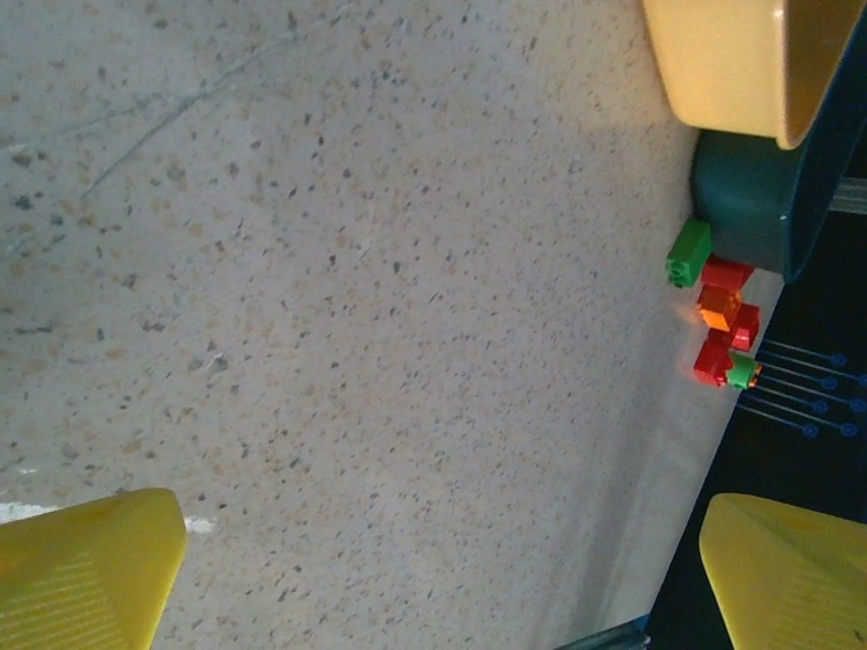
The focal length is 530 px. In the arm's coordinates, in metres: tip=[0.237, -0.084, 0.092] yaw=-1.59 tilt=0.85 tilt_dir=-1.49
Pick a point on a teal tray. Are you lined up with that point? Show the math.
Teal tray: pixel (759, 203)
Where the gripper would land if it went straight down: (216, 371)
Offset right in the picture: about 0.335 m
Offset up in the picture: about 0.007 m
Picture right, in the arm's axes = (cos(yaw), sin(yaw)) = (cos(-1.59), sin(-1.59)) = (-0.019, -1.000)
Picture up, in the arm's axes = (-sin(yaw), cos(yaw)) = (1.000, -0.019)
Move = offset right * picture right + offset up * picture up = 0.335 * (-0.019, -1.000) + 0.007 * (1.000, -0.019) = (0.001, -0.335) m
New position = tip + move = (0.237, -0.084) + (0.001, -0.335) = (0.238, -0.419) m
Distance to move = sqrt(0.001^2 + (-0.335)^2) = 0.335 m
Lined up (within 0.02 m)? 0.335 >= 0.02, so no
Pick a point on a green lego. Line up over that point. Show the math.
Green lego: pixel (690, 252)
Where the gripper would land if it went straight down: (216, 371)
Offset right in the picture: about 0.336 m
Offset up in the picture: about -0.032 m (measured parallel to the ground, though from here the point appears above the landing spot)
Picture right, in the arm's axes = (cos(yaw), sin(yaw)) = (cos(-1.59), sin(-1.59)) = (-0.019, -1.000)
Picture up, in the arm's axes = (-sin(yaw), cos(yaw)) = (1.000, -0.019)
Move = offset right * picture right + offset up * picture up = 0.336 * (-0.019, -1.000) + (-0.032) * (1.000, -0.019) = (-0.038, -0.335) m
New position = tip + move = (0.237, -0.084) + (-0.038, -0.335) = (0.199, -0.419) m
Distance to move = sqrt((-0.038)^2 + (-0.335)^2) = 0.337 m
Lined up to begin with (within 0.02 m)? 0.337 >= 0.02, so no
